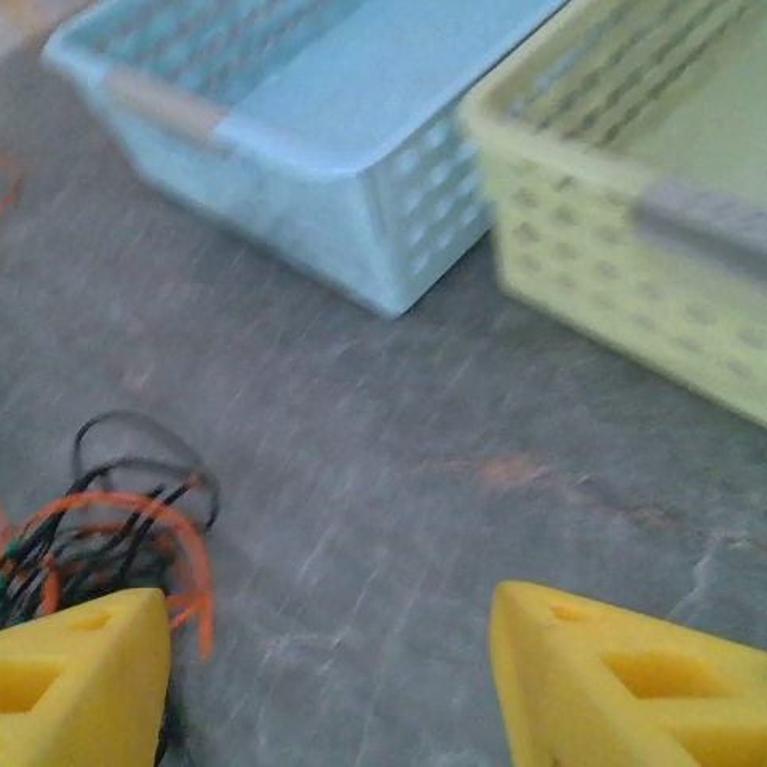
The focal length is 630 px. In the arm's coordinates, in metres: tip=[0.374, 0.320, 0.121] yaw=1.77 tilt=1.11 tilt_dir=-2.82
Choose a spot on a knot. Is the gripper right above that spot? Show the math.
Knot: pixel (96, 552)
Where the gripper would land: (415, 719)
Error right in the picture: about -0.103 m
Error up in the picture: about 0.052 m
Picture right, in the arm's axes = (cos(yaw), sin(yaw)) = (cos(1.77), sin(1.77)) = (-0.198, 0.980)
Picture up, in the arm's axes = (-sin(yaw), cos(yaw)) = (-0.980, -0.198)
Move = error right * picture right + error up * picture up = -0.103 * (-0.198, 0.980) + 0.052 * (-0.980, -0.198) = (-0.031, -0.111) m
New position = tip + move = (0.374, 0.320) + (-0.031, -0.111) = (0.343, 0.209) m
Distance to move = sqrt((-0.031)^2 + (-0.111)^2) = 0.115 m
Lined up (within 0.02 m)? 0.115 >= 0.02, so no
